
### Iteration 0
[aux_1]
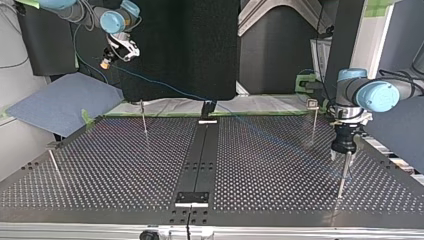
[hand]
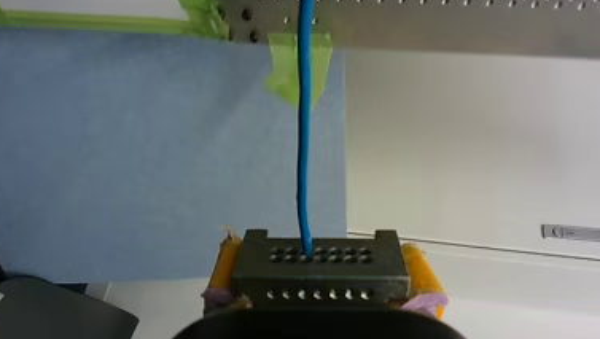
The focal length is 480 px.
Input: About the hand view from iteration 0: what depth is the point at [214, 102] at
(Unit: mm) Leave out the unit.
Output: 729

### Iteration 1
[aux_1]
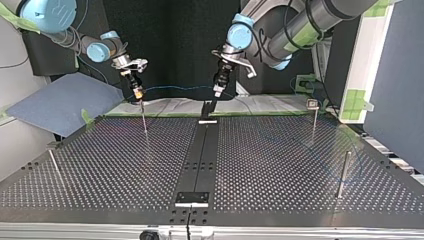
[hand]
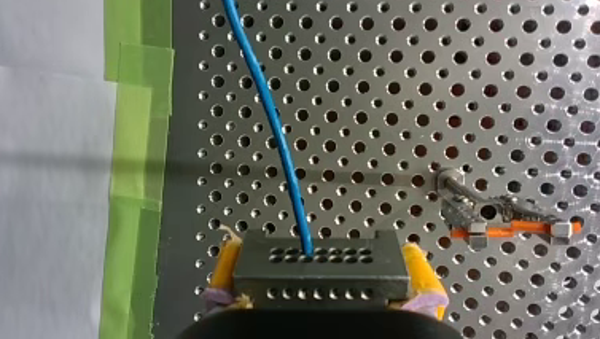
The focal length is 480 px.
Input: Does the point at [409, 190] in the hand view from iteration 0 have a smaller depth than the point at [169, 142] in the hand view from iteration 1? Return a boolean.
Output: False
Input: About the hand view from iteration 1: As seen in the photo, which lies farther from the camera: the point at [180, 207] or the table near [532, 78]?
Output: point at [180, 207]
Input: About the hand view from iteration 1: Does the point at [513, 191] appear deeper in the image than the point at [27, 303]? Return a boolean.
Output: False
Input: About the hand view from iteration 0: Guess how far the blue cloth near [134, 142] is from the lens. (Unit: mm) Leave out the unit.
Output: 769
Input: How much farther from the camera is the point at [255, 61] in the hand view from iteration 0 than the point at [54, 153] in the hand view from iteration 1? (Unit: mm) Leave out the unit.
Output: 312
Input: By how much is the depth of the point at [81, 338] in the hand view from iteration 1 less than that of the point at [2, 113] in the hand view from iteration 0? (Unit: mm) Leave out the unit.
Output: 369
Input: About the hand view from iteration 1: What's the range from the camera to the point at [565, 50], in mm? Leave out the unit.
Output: 295
